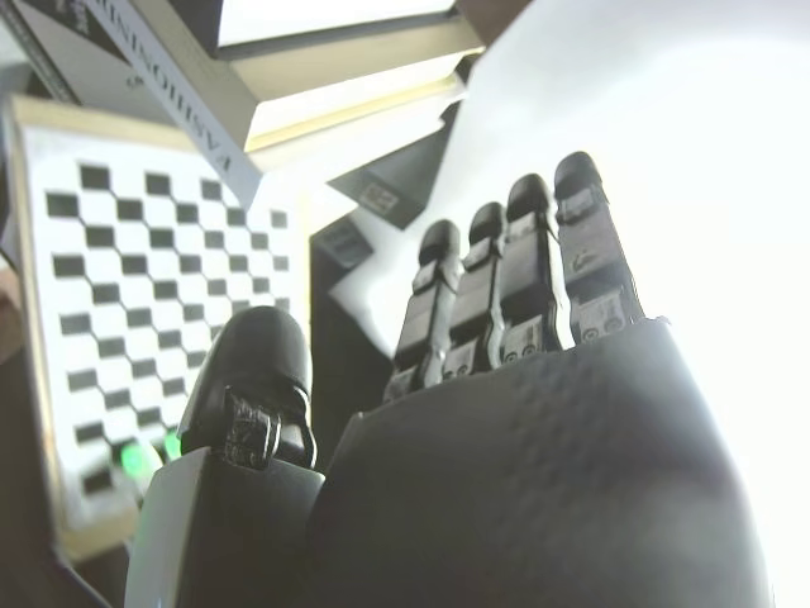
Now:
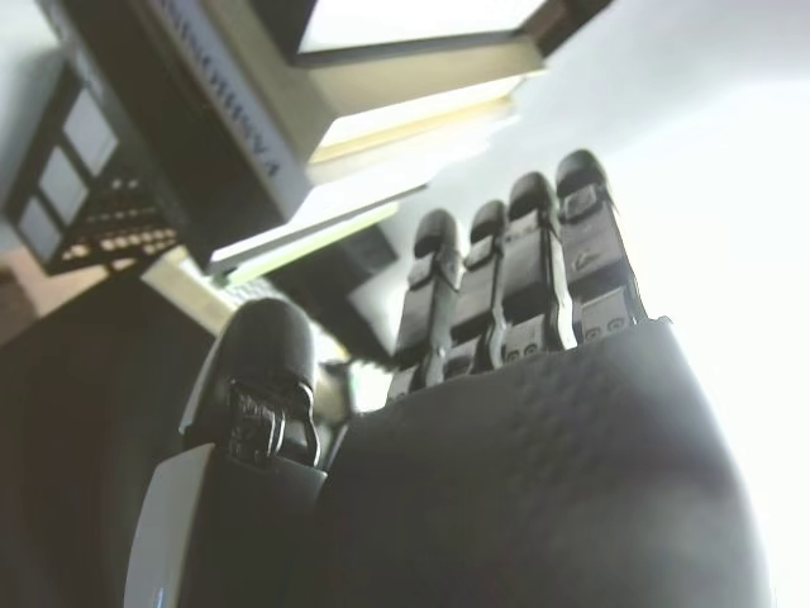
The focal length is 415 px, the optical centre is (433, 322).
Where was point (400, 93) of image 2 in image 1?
[328, 77]
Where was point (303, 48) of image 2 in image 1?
[221, 42]
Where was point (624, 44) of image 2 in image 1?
[570, 17]
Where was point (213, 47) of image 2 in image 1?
[152, 52]
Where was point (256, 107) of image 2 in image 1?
[195, 103]
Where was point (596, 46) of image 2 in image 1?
[544, 21]
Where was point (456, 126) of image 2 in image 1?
[399, 108]
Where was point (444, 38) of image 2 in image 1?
[373, 23]
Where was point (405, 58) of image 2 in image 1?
[332, 45]
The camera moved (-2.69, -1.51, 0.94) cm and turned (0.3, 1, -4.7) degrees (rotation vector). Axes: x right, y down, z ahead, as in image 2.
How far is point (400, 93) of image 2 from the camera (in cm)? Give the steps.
Match in image 1: (328, 77)
Lens distortion: small
Without the rotation = (328, 77) rotated by (-0.3, -1, 4.7) degrees = (341, 71)
Disparity in x = 341 - 400 = -59 px
Pixels from centre = 341 - 433 = -92 px
Depth = (focal length × move right - pixels from centre × move ahead) / disparity = (415 × (-2.69) - (-92) × 0.94) / (-59) = (-1116.35 - (-86.48)) / (-59) = -1029.87 / (-59) = 17.5 cm
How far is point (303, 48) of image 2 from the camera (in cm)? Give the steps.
Match in image 1: (221, 42)
Lens distortion: small
Without the rotation = (221, 42) rotated by (-0.3, -1, 4.7) degrees = (236, 26)
Disparity in x = 236 - 303 = -67 px
Pixels from centre = 236 - 433 = -197 px
Depth = (focal length × move right - pixels from centre × move ahead) / disparity = (415 × (-2.69) - (-197) × 0.94) / (-67) = (-1116.35 - (-185.18)) / (-67) = -931.17 / (-67) = 13.9 cm
